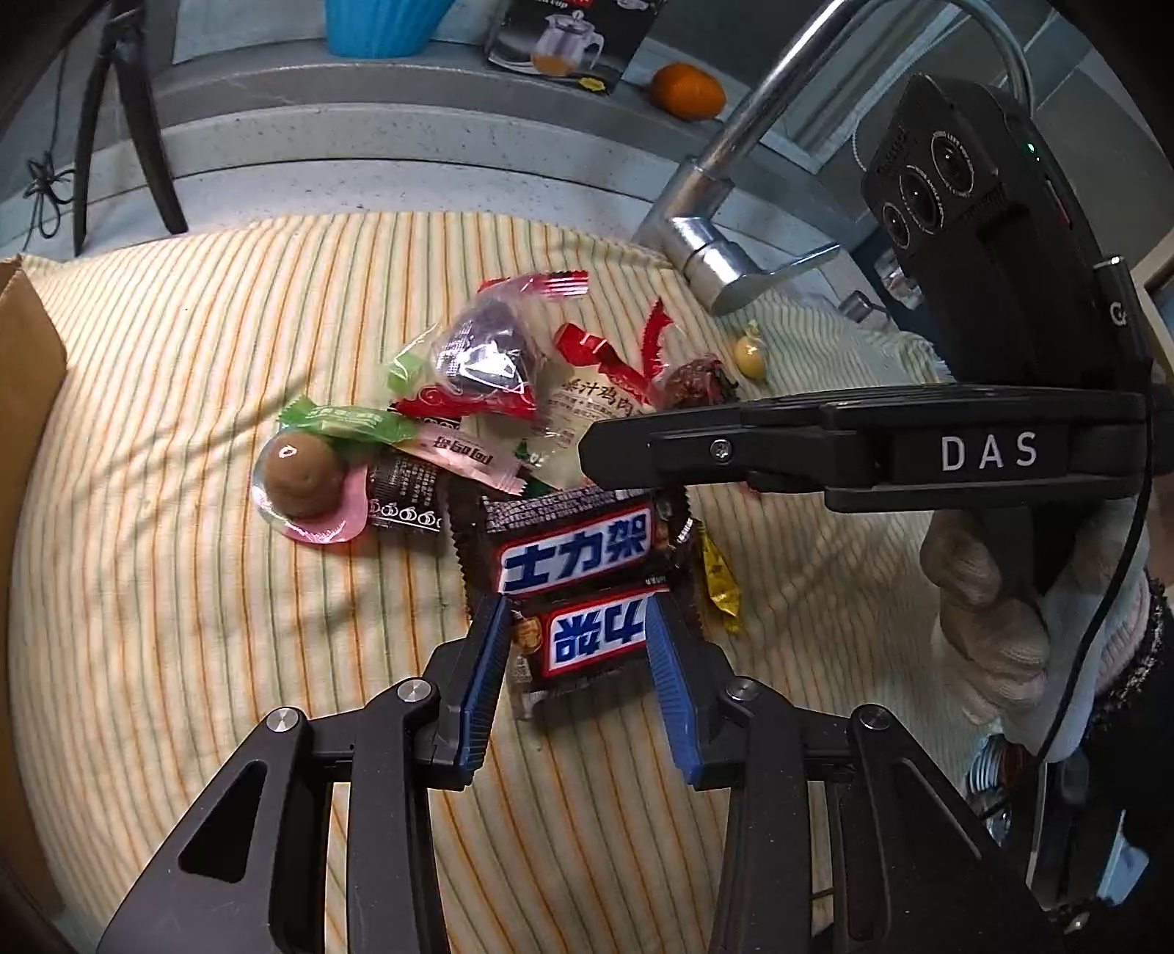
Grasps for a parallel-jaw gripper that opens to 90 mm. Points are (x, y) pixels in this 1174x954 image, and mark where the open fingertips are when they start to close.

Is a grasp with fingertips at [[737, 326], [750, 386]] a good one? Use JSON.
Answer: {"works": false, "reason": "blocked"}

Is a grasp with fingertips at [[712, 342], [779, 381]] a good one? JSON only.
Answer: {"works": true}

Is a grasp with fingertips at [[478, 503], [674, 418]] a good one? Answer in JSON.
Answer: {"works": false, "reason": "slips"}

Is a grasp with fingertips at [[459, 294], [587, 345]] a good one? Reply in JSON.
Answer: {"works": true}

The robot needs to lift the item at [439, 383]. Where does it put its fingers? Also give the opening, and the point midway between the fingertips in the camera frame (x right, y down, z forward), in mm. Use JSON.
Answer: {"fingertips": [[420, 325], [555, 389]], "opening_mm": 58, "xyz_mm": [-34, -49, 160]}

